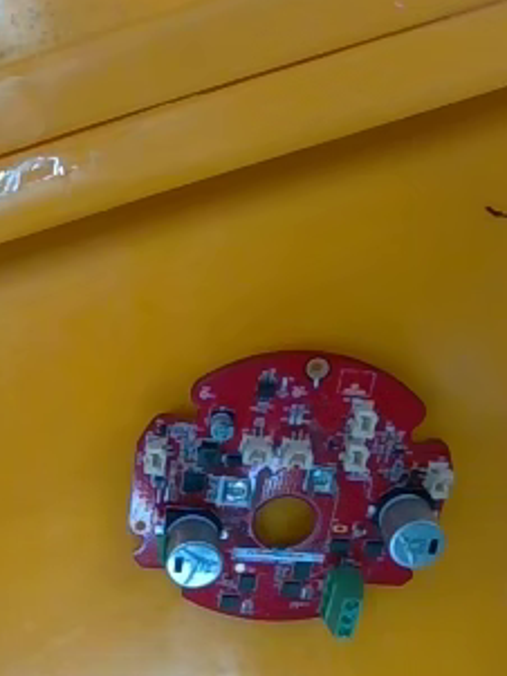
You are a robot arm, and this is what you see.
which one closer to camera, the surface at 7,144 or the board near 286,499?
The surface at 7,144.
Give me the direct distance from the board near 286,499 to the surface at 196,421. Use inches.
1.5in.
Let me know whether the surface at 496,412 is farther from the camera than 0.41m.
No.
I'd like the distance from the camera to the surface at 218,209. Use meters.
0.242m.
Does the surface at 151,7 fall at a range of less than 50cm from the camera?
Yes.
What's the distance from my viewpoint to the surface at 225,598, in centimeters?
26.3cm.
